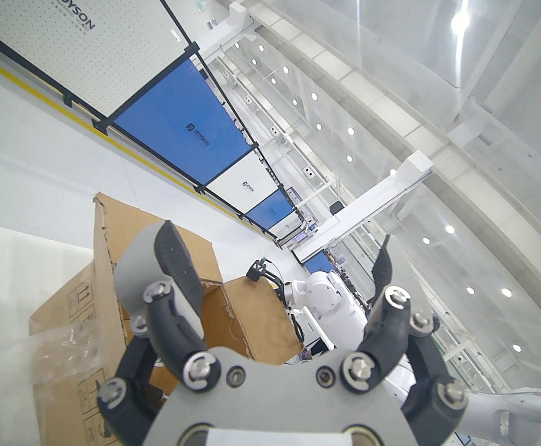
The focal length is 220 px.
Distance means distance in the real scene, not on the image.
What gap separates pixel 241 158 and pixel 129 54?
1664 millimetres

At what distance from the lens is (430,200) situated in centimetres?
693.5

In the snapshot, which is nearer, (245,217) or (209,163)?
(209,163)

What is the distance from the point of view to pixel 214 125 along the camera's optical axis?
248.8 cm

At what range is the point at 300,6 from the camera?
7541 millimetres

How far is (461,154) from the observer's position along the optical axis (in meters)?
5.555

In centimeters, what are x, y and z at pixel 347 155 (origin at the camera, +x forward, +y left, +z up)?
(901.0, -331.6, 290.0)

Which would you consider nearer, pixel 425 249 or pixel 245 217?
pixel 245 217

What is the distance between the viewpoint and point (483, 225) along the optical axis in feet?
18.742

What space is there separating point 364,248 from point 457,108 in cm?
582.0

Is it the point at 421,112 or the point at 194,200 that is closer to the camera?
the point at 194,200

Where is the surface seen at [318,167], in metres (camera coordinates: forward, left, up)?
(9.445, -2.158, 2.491)

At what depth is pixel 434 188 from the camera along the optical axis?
6567 mm

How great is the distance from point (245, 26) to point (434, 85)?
24.956 ft

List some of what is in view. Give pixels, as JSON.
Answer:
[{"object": "clear plastic bag", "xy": [57, 347]}, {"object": "box", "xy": [102, 303]}]

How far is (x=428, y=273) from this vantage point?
8.399 m

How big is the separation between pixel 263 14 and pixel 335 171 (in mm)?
7189

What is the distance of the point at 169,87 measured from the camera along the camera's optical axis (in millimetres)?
1945
